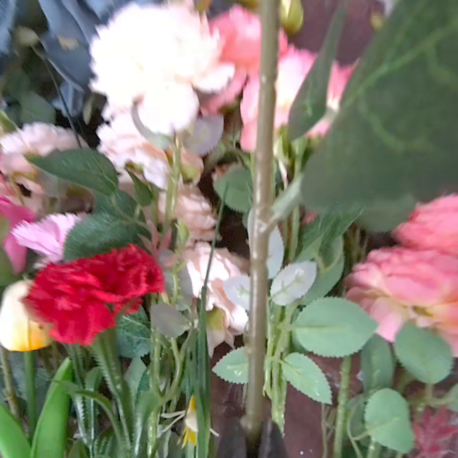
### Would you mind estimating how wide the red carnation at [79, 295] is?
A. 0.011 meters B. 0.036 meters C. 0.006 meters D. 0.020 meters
B

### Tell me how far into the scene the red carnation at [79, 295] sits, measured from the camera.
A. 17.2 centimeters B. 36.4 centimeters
A

